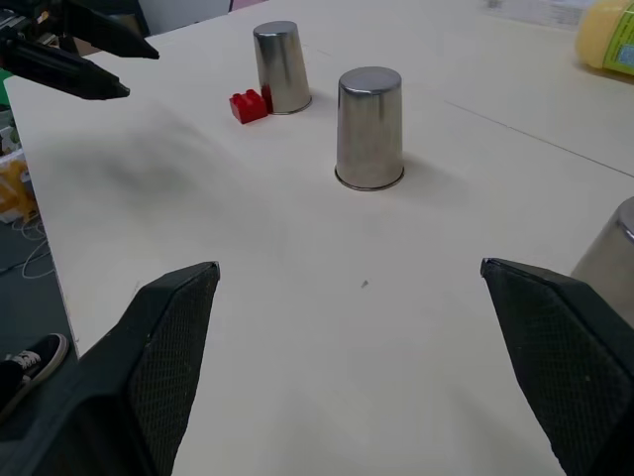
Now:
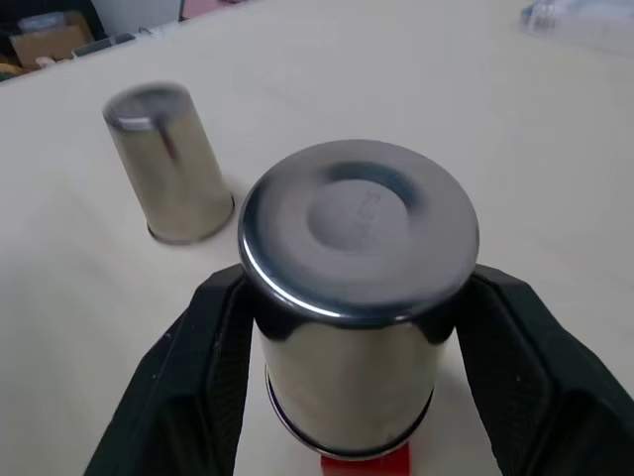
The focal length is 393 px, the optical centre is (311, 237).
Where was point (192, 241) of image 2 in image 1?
[286, 113]
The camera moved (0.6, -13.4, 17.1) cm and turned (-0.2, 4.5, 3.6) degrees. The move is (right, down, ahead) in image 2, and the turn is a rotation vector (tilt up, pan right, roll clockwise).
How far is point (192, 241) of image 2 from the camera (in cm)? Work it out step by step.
In image 1: (286, 113)
Lens distortion: small
Corrected for the turn = (286, 113) rotated by (0.2, -4.5, -3.6) degrees = (247, 113)
Parallax in y = 113 - 241 = -128 px
Pixels from centre = 113 - 237 = -124 px
Depth = (focal length · move down - pixels from centre · move ahead) / parallax = (393 · (-13.4) - (-124) · 17.1) / (-128) = (-5266.2 - (-2120.4)) / (-128) = -3145.8 / (-128) = 24.6 cm
